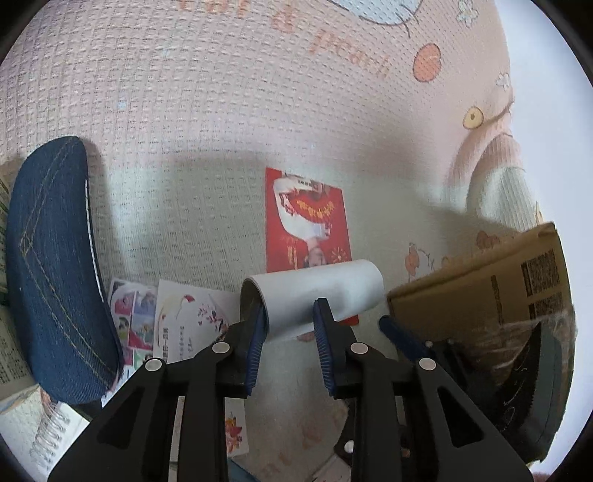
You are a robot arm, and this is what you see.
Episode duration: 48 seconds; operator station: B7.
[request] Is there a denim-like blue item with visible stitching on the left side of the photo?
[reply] Yes, there is.
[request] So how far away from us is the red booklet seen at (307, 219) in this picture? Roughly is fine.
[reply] 20 cm
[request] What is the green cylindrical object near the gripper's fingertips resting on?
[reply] The cylindrical object is white, not green; it rests on printed cards and a pale patterned cloth.
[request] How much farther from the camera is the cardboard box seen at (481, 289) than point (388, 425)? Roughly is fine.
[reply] 10 cm
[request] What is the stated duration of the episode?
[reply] 48 seconds
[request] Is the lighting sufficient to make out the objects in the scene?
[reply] Yes, the objects are clearly visible.
